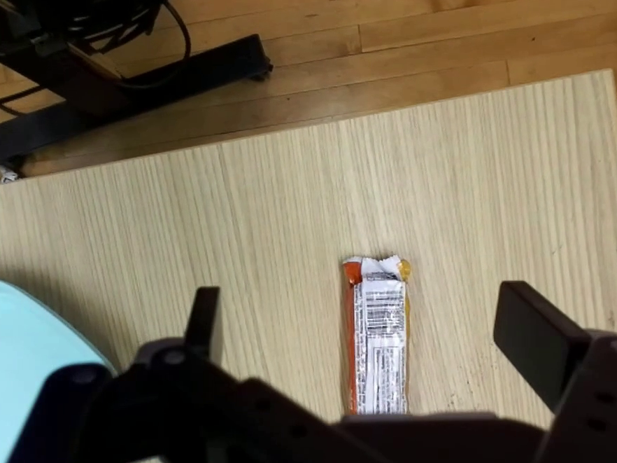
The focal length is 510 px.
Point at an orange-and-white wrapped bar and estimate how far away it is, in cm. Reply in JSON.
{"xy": [380, 337], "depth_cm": 34.4}
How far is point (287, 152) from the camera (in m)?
0.367
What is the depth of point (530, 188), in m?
0.362
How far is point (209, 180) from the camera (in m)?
0.369
